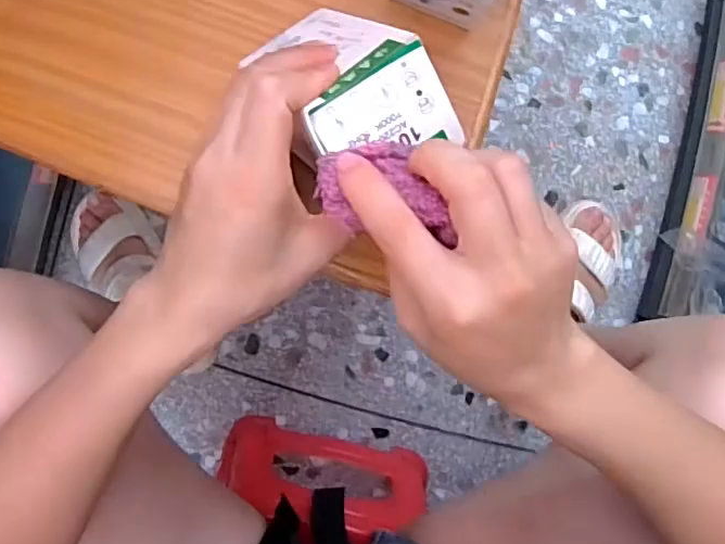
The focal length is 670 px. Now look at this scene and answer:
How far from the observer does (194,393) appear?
2.754ft

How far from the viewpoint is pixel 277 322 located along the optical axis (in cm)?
83.5

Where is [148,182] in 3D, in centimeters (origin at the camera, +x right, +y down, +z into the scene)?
(-13.6, -5.5, 40.5)

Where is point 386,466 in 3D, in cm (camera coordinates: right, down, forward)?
(2.9, 24.3, 80.7)

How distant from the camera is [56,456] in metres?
0.298

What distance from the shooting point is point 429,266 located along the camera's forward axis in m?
0.256

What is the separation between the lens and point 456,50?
40.7 centimetres

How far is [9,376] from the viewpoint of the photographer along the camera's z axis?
317 mm

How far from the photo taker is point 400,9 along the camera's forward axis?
41.1 cm

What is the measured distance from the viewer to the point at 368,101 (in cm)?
28.4

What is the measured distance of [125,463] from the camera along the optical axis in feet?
1.437

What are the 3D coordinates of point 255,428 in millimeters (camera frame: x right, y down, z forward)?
(-137, 205, 843)
